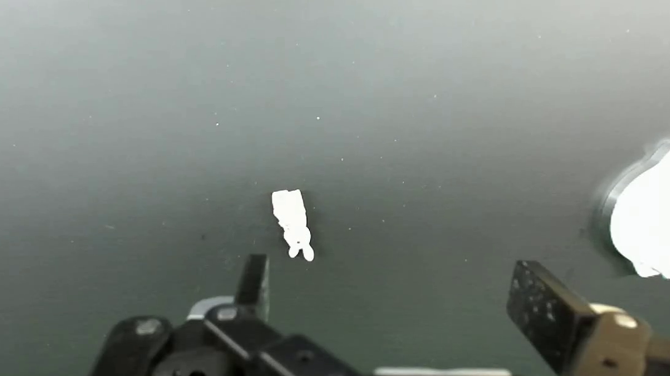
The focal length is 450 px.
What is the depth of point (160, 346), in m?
0.104
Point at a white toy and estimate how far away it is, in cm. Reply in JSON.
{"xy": [287, 198], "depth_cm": 56.4}
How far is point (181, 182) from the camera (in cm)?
56.0
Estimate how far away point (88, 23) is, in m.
0.490
